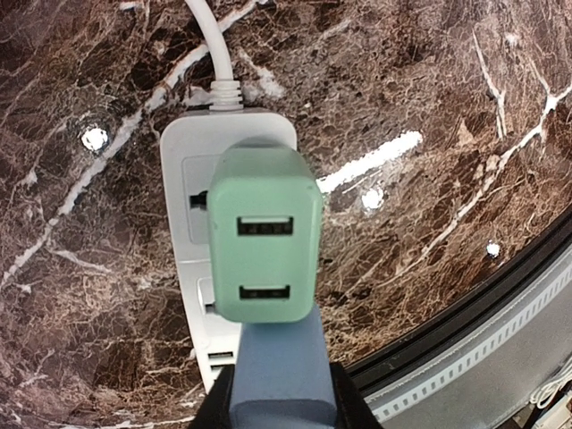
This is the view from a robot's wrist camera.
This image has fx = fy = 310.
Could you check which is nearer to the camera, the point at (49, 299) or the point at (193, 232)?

The point at (193, 232)

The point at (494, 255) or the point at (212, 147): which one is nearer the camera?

The point at (212, 147)

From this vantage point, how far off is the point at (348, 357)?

~20.4 centimeters

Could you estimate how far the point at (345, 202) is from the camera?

~15.5 centimeters

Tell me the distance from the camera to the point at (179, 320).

~16.4 centimeters

